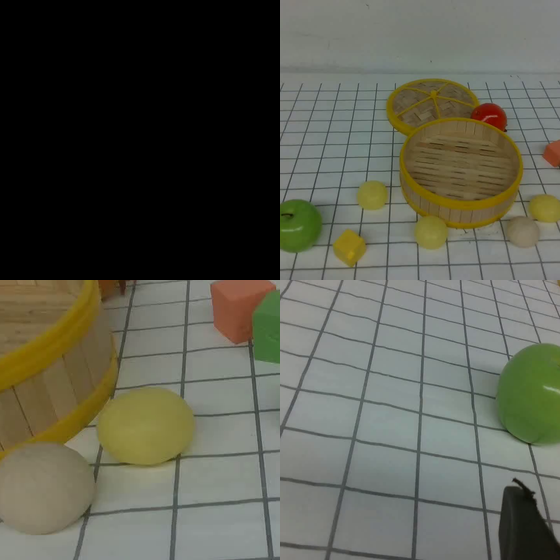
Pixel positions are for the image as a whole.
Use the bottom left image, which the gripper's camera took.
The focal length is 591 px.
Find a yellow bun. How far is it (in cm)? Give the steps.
Position in the image: (146, 426)
Edge pixels: (98, 432), (194, 421)
Size in pixels = sqrt((194 - 98)^2 + (432 - 421)^2) = 97 px
Real size: about 5.4 cm
Distance = focal length * real size / size in pixels = 591 * 5.4 / 97 = 32.9 cm
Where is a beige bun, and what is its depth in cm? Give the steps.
Position in the image: (41, 488)
Edge pixels: (35, 443), (49, 533)
Size in pixels = sqrt((49 - 35)^2 + (533 - 443)^2) = 91 px
Real size: about 4.7 cm
Distance = focal length * real size / size in pixels = 591 * 4.7 / 91 = 30.5 cm
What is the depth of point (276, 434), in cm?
34.2
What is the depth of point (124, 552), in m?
0.290
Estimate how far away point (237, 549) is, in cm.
28.4
